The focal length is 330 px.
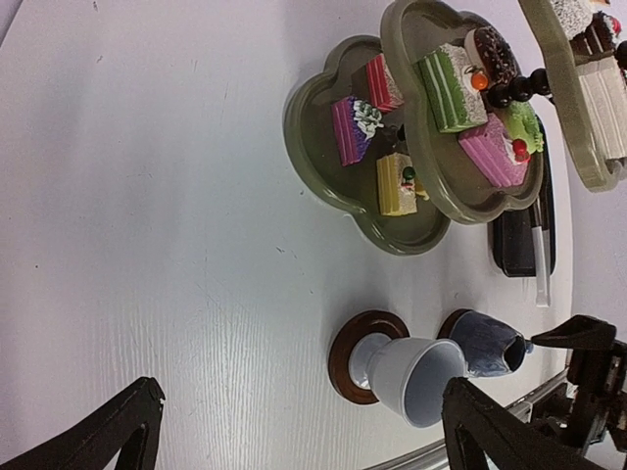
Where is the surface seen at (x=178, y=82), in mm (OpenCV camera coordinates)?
(-120, -142, 286)

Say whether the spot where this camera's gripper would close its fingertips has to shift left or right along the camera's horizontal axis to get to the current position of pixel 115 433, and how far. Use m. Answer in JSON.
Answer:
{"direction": "left", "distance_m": 0.048}

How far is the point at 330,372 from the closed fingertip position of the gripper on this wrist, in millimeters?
254

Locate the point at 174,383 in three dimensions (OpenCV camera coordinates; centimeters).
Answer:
(-11.5, 13.8, 26.3)

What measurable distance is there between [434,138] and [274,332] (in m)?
0.224

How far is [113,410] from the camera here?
0.226 feet

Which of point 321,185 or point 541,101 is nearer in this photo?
point 321,185

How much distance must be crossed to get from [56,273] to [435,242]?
0.407m

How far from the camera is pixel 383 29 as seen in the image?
0.742ft

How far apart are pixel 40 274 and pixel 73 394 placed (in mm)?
108

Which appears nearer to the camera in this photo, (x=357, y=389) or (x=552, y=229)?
(x=357, y=389)

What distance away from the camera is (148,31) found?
274 mm

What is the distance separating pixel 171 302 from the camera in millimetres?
270

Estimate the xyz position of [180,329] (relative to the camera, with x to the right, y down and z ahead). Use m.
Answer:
(-0.108, 0.088, 0.271)

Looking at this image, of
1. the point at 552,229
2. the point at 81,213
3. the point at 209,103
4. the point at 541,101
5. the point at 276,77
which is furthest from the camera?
the point at 541,101

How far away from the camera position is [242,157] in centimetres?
31.0

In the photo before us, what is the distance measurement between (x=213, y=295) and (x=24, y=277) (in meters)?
0.174

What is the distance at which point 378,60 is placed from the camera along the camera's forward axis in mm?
363

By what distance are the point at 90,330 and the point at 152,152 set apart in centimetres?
16.6

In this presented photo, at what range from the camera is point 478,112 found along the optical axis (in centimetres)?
22.1

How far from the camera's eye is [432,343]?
0.265 metres

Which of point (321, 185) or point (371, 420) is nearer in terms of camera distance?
point (321, 185)

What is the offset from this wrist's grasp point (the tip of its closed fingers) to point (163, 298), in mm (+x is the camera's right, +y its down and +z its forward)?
(-121, 6, 174)

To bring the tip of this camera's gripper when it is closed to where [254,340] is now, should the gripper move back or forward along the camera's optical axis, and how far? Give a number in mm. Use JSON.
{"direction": "forward", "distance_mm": 207}

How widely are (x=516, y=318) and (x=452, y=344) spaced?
34.5cm

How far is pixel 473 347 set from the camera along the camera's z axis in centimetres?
36.6

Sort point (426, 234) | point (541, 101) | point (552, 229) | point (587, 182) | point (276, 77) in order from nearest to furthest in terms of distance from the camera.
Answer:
point (587, 182)
point (276, 77)
point (426, 234)
point (552, 229)
point (541, 101)
